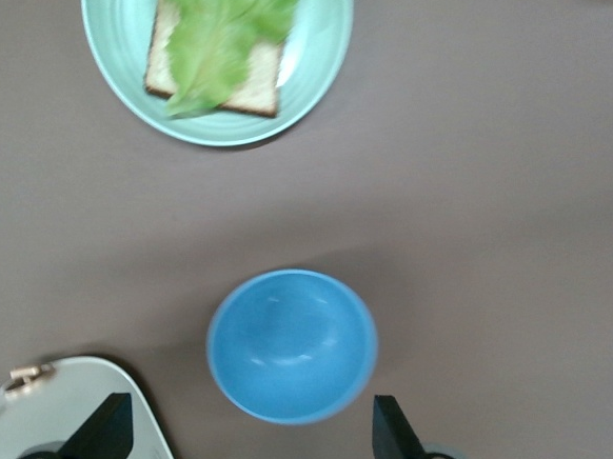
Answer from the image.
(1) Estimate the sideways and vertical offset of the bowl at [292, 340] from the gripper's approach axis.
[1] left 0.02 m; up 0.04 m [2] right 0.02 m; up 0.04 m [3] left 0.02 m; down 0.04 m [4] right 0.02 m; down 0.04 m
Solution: [4] right 0.02 m; down 0.04 m
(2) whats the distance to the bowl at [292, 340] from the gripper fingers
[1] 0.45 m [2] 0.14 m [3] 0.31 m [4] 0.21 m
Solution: [4] 0.21 m
